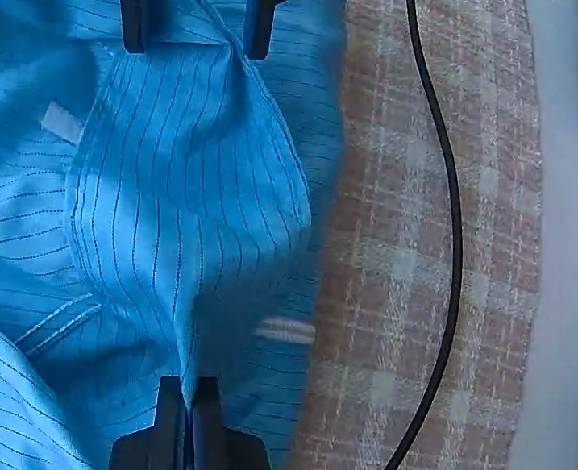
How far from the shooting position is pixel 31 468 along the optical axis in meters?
0.12

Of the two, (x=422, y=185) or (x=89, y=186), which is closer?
(x=89, y=186)

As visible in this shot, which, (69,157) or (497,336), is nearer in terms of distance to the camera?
(69,157)

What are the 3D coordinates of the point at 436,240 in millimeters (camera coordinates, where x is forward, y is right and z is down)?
(196, 60, 2)

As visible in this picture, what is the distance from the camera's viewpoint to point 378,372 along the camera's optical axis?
0.18 metres

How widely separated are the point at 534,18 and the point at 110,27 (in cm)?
23.3

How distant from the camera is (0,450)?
0.388 ft

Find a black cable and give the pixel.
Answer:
(449, 166)

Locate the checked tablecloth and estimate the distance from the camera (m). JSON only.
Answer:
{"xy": [432, 33], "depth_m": 0.218}

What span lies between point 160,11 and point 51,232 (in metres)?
0.08

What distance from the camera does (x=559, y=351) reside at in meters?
0.21

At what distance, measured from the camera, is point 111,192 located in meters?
0.13

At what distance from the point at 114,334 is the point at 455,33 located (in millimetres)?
205

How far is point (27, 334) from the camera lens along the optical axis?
130mm

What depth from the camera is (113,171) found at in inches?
5.43

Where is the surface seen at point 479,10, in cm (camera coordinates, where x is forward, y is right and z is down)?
(23.1, 10.5, -11.7)

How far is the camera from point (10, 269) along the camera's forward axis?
0.13 metres

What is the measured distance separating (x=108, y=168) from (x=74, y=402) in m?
0.07
